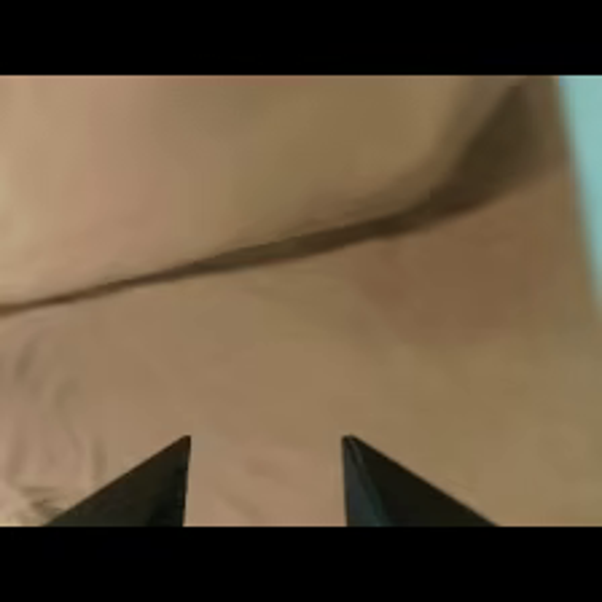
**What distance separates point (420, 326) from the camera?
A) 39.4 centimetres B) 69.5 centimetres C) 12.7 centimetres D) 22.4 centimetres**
D

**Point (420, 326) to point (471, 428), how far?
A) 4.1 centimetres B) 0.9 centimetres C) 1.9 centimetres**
A

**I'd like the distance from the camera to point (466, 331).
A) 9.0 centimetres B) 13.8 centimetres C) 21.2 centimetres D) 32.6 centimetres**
C

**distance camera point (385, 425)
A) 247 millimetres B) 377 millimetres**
A

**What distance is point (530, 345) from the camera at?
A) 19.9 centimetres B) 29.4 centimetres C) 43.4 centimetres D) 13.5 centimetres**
A

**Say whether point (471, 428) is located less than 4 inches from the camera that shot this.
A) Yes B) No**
B

